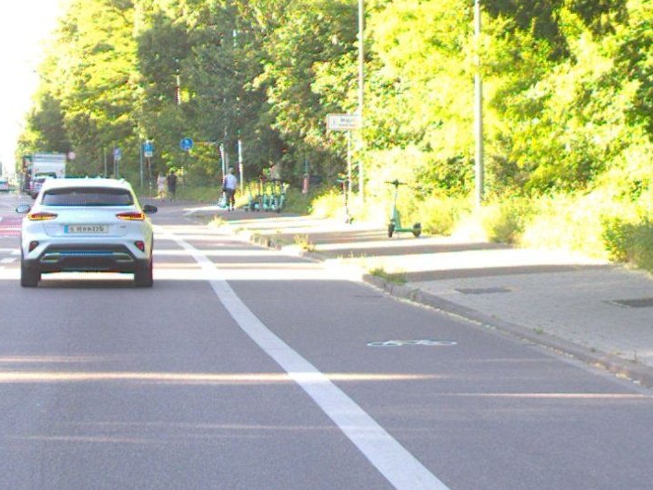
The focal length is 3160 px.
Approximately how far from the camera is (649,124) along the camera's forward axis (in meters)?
48.1

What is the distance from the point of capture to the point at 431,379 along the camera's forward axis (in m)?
22.3

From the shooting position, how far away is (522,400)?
2059cm

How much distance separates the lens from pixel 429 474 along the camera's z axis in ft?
51.7

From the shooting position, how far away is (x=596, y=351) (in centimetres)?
2579

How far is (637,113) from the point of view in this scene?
48206 millimetres

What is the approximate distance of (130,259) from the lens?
42.1m
